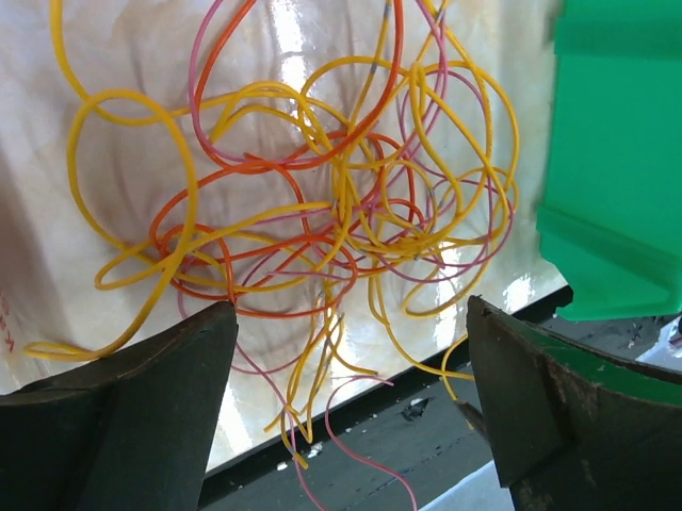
1. What depth would a depth sensor at the camera report for the surface at (577, 332)? [cm]
Maybe 30.9 centimetres.
2. distance from the surface at (577, 332) to the surface at (304, 445)? [cm]
Around 22.0 centimetres, point to point.
3. i need the depth for the surface at (270, 213)
[cm]
The depth is 14.6 centimetres.
